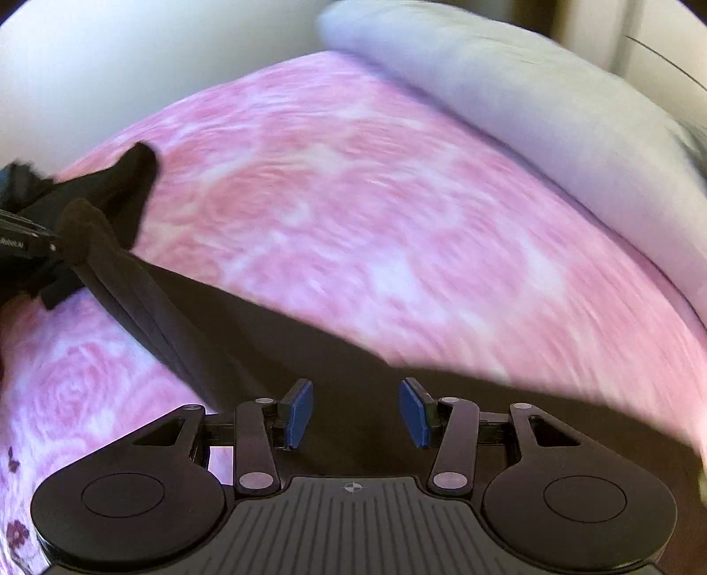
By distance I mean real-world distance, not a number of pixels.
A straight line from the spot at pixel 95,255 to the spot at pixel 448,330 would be 32.3 centimeters long.
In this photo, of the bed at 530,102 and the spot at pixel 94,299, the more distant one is the bed at 530,102.
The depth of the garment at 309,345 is 24.1 centimeters.
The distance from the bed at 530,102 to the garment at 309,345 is 38.2 centimeters.
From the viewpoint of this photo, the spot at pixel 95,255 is 23.9 centimeters away.
